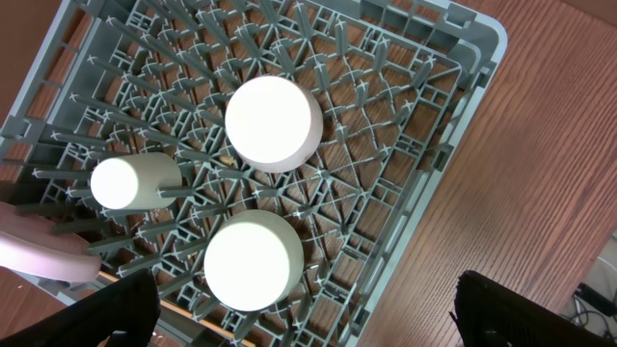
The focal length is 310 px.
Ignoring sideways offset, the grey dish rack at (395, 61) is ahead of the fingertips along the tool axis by 37.2 cm.
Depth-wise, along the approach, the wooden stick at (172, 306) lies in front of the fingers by 23.2 cm.
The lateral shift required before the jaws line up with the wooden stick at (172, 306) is 18.1 cm to the left.
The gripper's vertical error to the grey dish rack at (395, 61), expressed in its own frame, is 3.3 cm up.
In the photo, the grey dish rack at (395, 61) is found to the right of the gripper.
